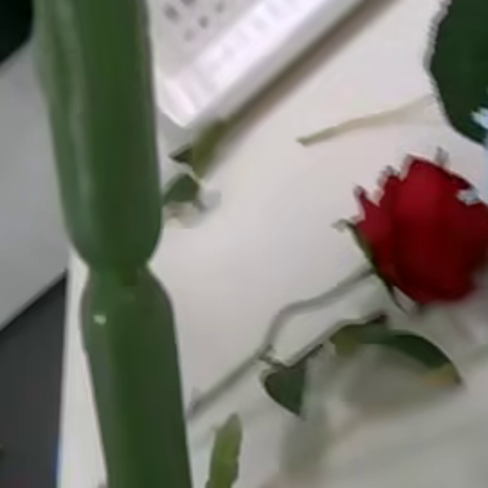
Q: Does the red rose bloom at (427, 233) measure wider than 10 cm?
A: no
Q: left or right: which way should the red rose bloom at (427, 233) move to be centred horizontally in the shot?
A: left
